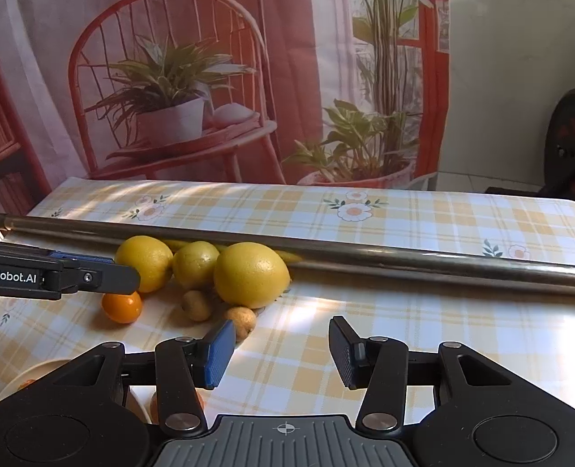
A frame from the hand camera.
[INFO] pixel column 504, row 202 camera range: 35.8 centimeters
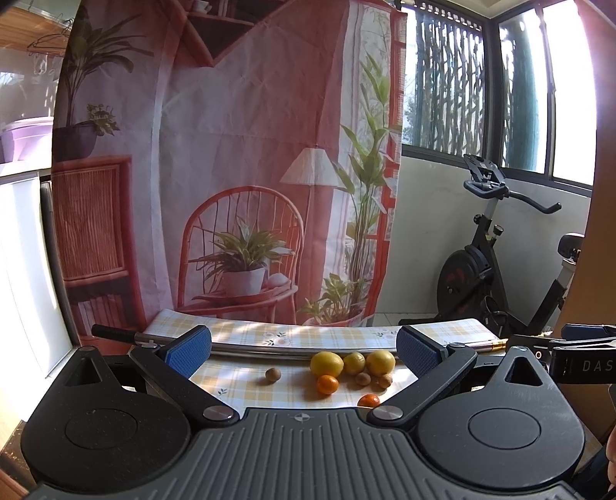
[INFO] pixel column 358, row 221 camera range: 110.2 centimeters
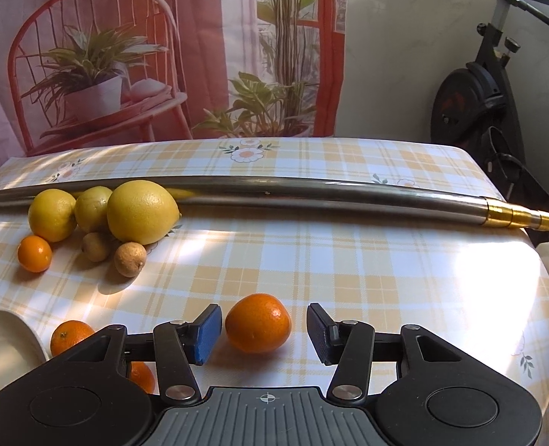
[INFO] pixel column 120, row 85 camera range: 52.2 centimeters
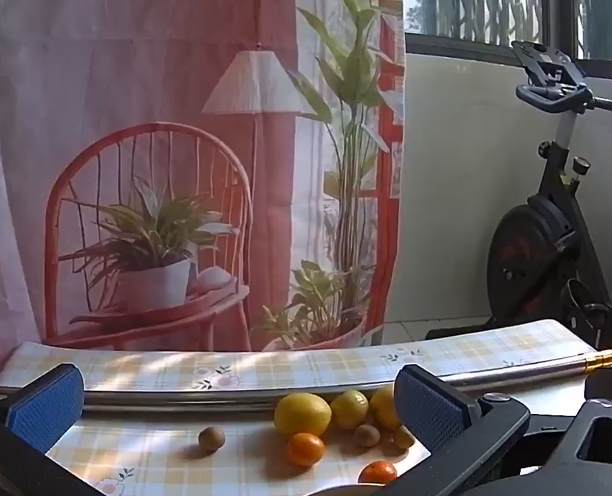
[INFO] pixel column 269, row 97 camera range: 90.1 centimeters
